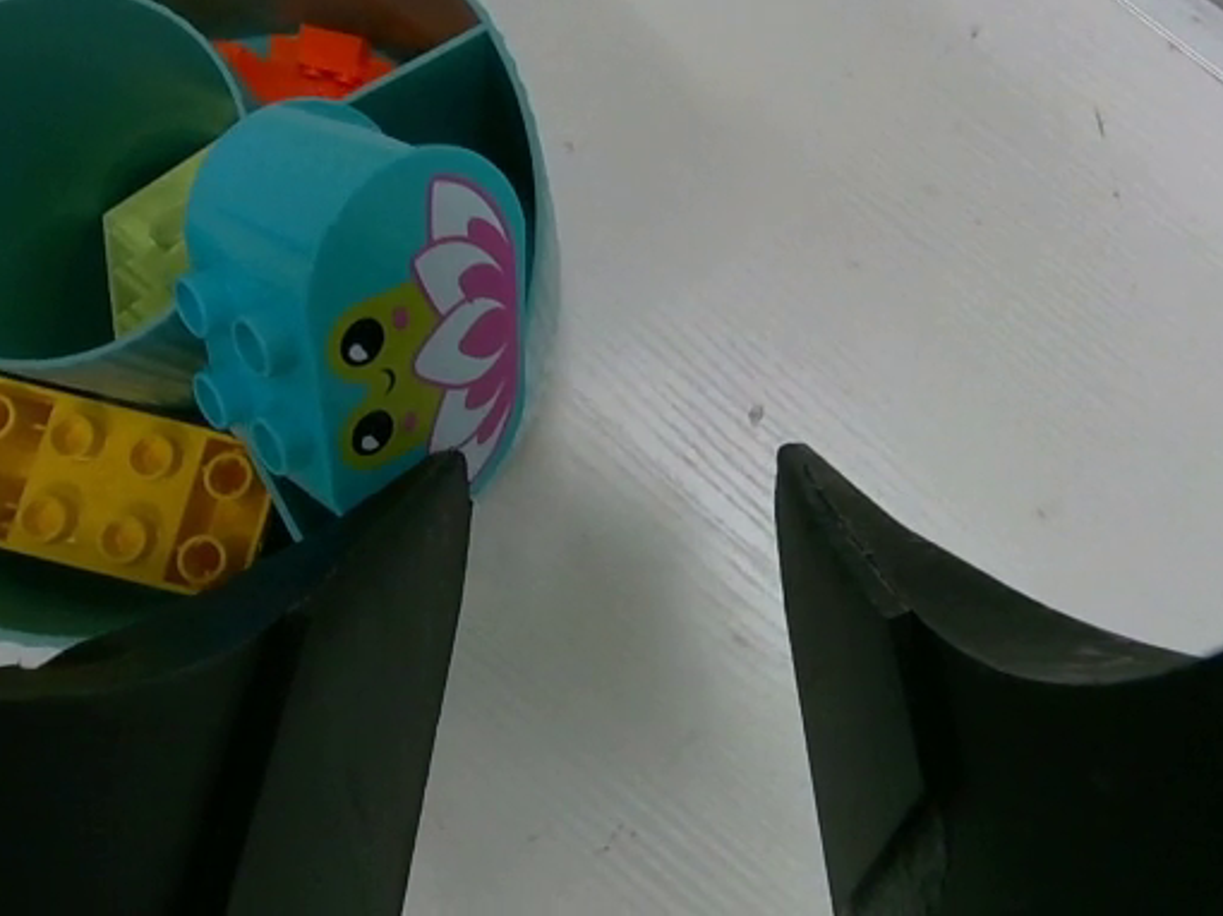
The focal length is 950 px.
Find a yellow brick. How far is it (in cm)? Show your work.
Location: (99, 480)
Edge pixels: (84, 572), (124, 409)
Size in the image = sqrt((124 - 84)**2 + (572 - 409)**2) = 168 px
Actual size ~ 3.2 cm
Depth = focal length * actual size / size in the image = 950 * 3.2 / 168 = 18.1 cm
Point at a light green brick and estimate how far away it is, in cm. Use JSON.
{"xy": [152, 236], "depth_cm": 18.4}
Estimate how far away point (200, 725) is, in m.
0.064
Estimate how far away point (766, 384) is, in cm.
26.5
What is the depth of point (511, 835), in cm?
24.2
